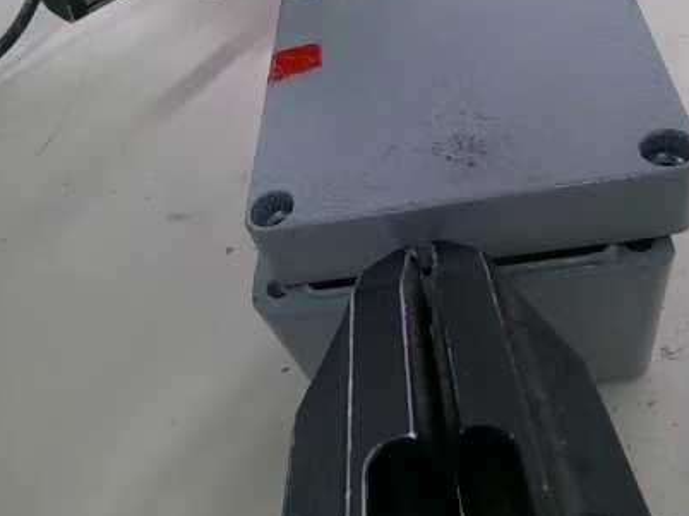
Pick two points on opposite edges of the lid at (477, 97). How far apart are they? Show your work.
Real size ≈ 6.6 cm
Endpoints: (260, 125), (666, 73)
Apparent size = √((666 − 260)² + (125 − 73)²) = 409 px
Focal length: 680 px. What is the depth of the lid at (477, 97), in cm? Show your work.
Depth = focal length × real size ÷ apparent size = 680 × 6.6 ÷ 409 = 11.0 cm
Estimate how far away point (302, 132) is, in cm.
11.2
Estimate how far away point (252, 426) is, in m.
0.146
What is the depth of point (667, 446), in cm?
13.0
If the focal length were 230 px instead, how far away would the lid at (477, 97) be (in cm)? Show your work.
Depth = focal length × real size ÷ apparent size = 230 × 6.6 ÷ 409 = 3.7 cm
